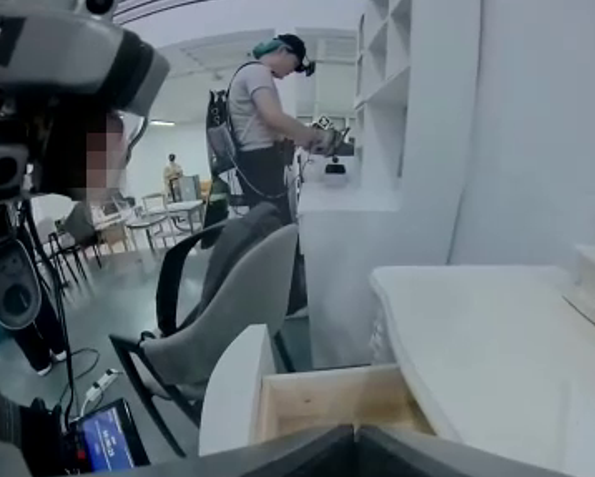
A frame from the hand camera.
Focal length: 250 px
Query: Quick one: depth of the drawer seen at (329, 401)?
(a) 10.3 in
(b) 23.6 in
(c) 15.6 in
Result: (a) 10.3 in
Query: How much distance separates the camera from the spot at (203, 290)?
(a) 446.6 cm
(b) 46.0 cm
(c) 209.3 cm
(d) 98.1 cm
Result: (b) 46.0 cm
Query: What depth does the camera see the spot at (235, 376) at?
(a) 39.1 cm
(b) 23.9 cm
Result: (b) 23.9 cm
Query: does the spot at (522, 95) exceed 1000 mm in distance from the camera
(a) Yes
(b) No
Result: (b) No
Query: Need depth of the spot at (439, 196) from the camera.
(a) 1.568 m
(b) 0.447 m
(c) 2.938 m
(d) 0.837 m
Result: (d) 0.837 m
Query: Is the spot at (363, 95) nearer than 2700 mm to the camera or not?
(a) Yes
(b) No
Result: (a) Yes
